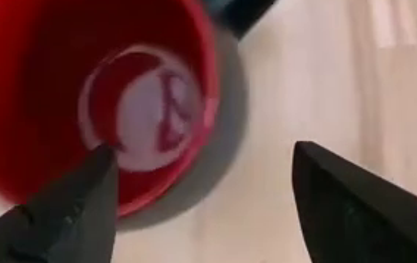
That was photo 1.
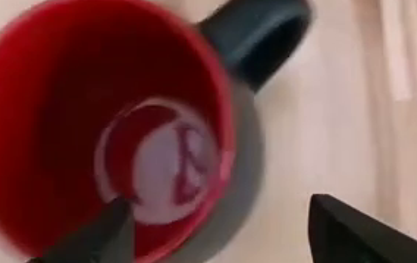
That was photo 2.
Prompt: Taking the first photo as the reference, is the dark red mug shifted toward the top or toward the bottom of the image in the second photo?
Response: toward the bottom

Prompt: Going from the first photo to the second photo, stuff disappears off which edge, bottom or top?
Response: bottom

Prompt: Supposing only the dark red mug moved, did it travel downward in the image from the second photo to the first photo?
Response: no

